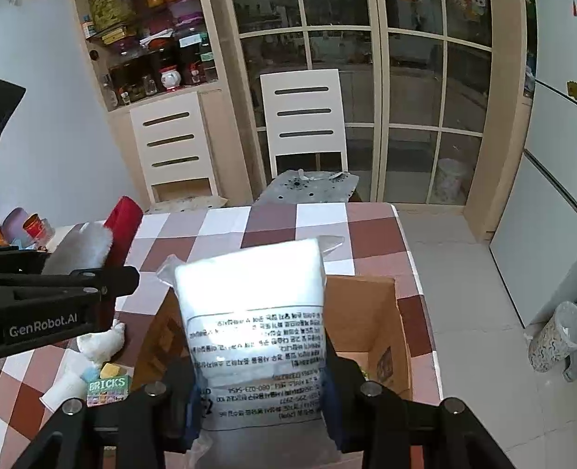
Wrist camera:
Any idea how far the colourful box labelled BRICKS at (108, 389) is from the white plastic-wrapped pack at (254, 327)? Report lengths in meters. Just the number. 0.367
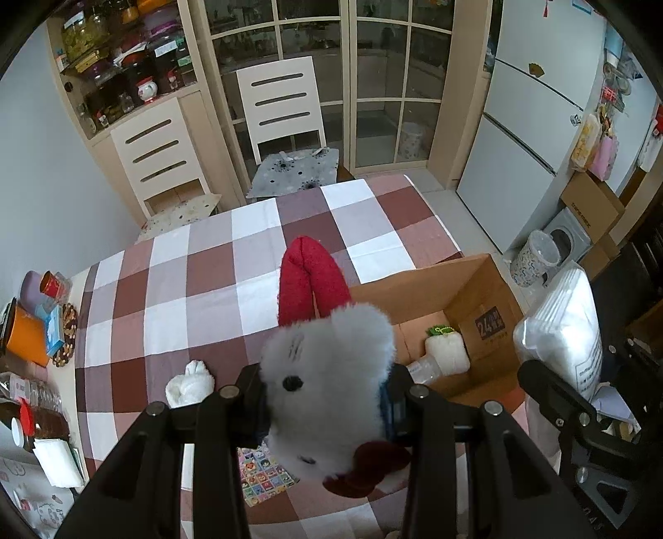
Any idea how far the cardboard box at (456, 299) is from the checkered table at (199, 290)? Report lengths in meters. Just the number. 0.383
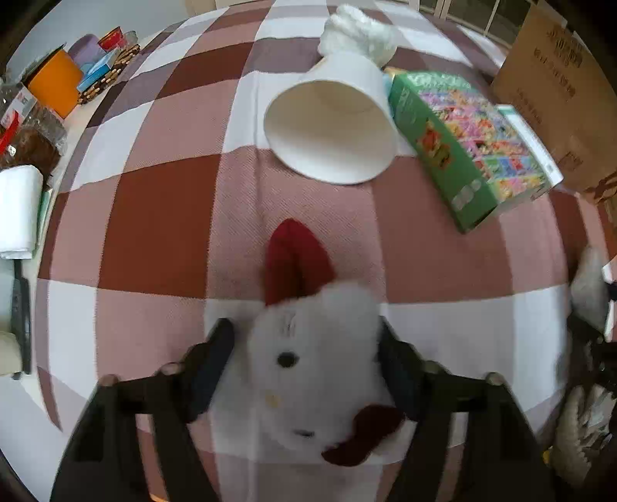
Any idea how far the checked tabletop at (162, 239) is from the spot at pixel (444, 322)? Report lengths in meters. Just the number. 0.185
